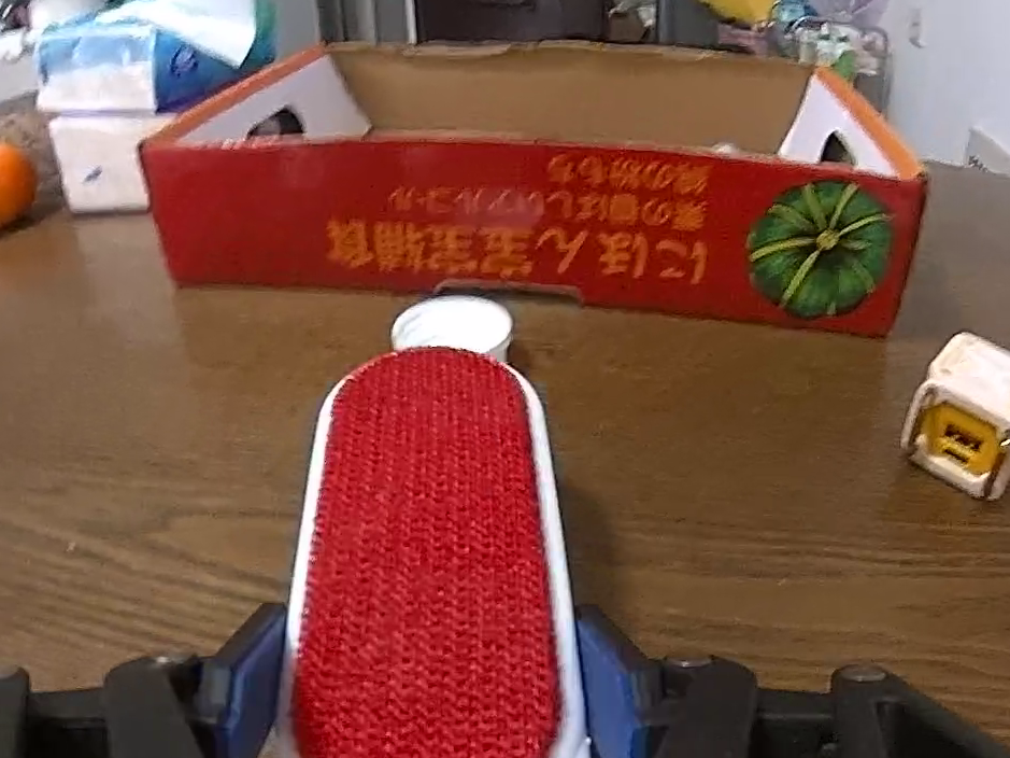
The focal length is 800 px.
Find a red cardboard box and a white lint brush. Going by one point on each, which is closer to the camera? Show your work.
Red cardboard box: at (535, 226), depth ~ 30.1 cm
White lint brush: at (428, 581), depth ~ 13.4 cm
Depths: 13.4 < 30.1
Closer: white lint brush
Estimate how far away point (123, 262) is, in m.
0.40
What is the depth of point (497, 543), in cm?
14.0
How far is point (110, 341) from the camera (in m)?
0.33
